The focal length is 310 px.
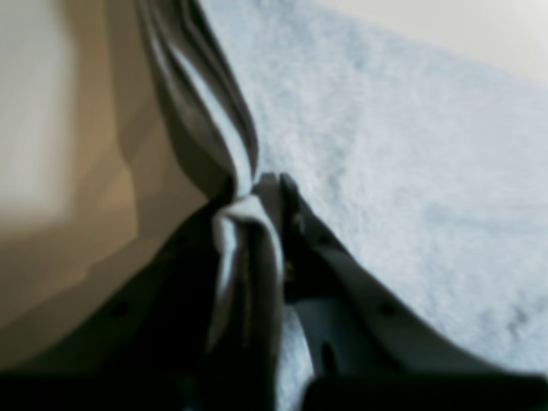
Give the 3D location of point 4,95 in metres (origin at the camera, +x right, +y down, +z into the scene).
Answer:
(-0.083, -0.034, 0.091)

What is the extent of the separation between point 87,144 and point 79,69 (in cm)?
2.6

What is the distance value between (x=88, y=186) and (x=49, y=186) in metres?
0.011

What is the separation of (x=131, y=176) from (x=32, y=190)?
29 mm

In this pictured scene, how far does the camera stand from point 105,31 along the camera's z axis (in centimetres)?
10.6

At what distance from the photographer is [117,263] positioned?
10.0cm

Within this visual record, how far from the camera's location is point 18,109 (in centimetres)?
9.2

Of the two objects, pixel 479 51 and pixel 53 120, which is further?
pixel 479 51

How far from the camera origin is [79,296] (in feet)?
0.308

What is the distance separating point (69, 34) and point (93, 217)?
62mm

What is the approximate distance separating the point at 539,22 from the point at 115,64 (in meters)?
0.297

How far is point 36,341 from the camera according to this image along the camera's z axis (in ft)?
0.289

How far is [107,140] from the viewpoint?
0.103 m

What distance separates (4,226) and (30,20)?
0.219 ft

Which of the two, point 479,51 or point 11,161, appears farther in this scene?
point 479,51

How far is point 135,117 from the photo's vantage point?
107 millimetres

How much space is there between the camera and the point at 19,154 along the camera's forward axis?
91 millimetres

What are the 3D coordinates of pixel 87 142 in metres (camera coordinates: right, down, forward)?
(-0.062, -0.021, 0.100)

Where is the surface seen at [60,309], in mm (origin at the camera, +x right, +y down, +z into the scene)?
(-66, 32, 92)

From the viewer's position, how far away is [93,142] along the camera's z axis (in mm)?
101
